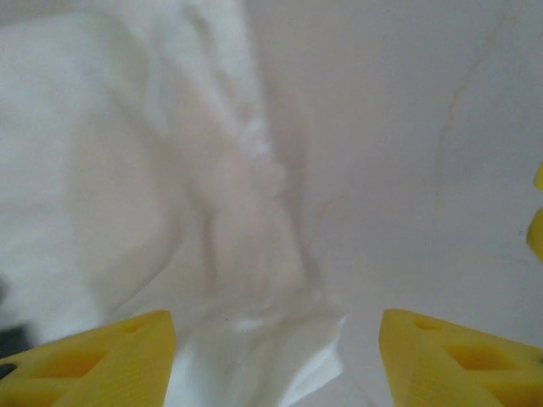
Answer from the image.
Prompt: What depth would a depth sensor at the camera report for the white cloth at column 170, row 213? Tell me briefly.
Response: Somewhere near 7.1 in.

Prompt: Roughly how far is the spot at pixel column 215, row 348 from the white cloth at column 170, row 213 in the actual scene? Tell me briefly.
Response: Just about 3.2 in.

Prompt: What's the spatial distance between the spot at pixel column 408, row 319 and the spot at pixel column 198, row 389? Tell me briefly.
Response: About 5.9 in apart.

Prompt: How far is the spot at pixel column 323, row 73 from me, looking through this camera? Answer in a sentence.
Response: The depth is 8.4 in.

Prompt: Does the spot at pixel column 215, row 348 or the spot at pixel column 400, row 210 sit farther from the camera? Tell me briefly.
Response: The spot at pixel column 400, row 210.

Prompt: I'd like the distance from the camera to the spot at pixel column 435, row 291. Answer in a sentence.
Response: I'd say 10.1 in.

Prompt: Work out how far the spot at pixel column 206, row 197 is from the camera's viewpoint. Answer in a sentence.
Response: It's 7.4 in away.

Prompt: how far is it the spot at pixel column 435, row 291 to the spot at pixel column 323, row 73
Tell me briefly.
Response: approx 7.2 in

